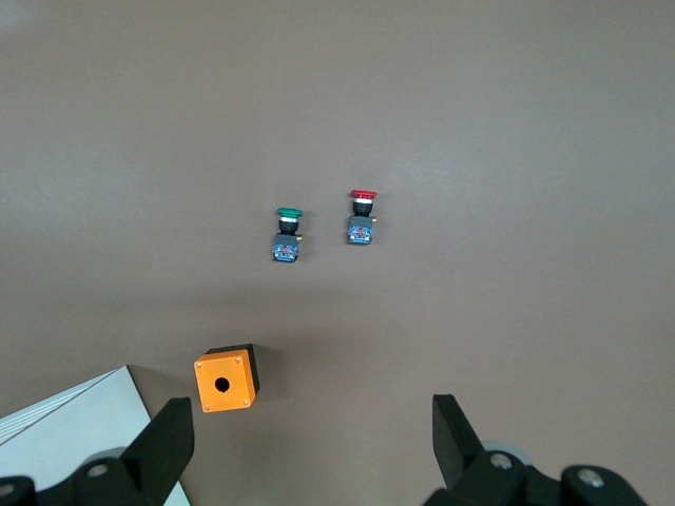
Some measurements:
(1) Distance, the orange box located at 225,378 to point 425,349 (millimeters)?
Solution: Straight line: 309mm.
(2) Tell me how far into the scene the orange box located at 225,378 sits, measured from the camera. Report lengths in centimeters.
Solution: Maybe 59.8cm.
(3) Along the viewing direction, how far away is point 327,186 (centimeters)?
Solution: About 62.5cm from the camera.
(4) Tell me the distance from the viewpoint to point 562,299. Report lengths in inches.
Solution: Around 24.7in.
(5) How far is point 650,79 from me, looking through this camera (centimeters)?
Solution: Maybe 59.0cm.
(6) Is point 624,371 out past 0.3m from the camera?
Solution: Yes
